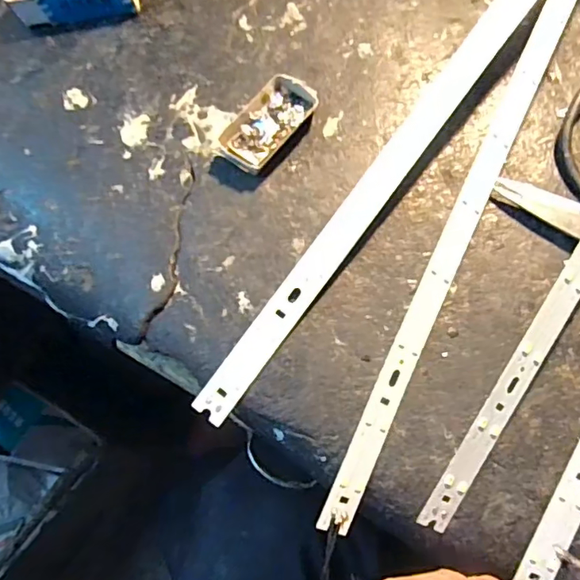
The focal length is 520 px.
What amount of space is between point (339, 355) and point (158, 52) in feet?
0.59

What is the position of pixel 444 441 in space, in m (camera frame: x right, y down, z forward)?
(0.063, 0.061, 0.209)

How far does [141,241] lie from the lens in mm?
244

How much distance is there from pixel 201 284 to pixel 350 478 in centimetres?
10.4

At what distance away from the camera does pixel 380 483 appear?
210 mm

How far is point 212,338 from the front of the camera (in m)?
0.23

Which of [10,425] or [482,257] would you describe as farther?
[10,425]

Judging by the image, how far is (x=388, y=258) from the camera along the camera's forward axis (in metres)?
0.23

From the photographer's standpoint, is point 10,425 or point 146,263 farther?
point 10,425

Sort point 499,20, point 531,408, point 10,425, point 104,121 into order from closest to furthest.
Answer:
1. point 531,408
2. point 499,20
3. point 104,121
4. point 10,425

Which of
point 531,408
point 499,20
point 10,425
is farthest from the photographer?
point 10,425

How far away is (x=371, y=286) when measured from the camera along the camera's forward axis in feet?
0.76

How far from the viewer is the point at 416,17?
267 mm

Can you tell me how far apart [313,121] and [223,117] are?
44 millimetres

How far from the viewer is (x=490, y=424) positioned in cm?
20.0

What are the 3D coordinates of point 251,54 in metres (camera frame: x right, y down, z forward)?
(-0.019, -0.120, 0.267)

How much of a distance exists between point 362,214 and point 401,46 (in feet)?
0.33

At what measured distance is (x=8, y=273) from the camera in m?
0.26

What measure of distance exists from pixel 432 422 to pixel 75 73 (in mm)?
243

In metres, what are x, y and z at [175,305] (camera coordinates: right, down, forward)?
(-0.049, 0.007, 0.236)

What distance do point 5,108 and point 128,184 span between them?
8.2cm

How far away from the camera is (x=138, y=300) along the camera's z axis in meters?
0.24
